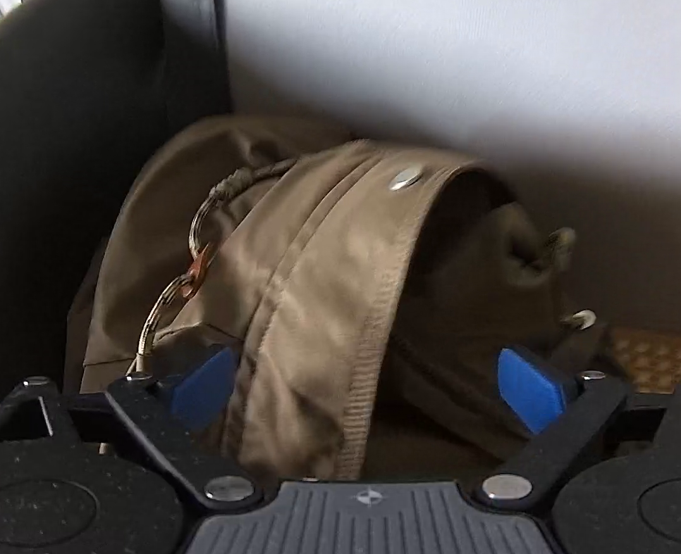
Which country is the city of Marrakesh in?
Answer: Morocco
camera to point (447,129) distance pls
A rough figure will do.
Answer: Roughly 298 millimeters
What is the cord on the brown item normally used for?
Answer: Tightening or fastening it
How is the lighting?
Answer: It is rather dim, with dark shadows around the brown item.
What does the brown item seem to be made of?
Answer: It seems to be made of woven fabric.
